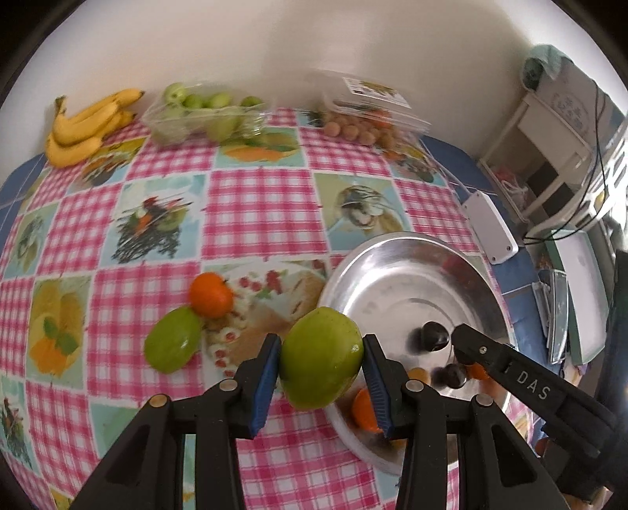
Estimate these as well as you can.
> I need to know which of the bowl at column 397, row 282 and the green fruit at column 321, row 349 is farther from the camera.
The bowl.
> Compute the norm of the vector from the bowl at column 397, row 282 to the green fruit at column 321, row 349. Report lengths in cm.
16.2 cm.
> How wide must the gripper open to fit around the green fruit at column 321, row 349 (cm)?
3.6 cm.
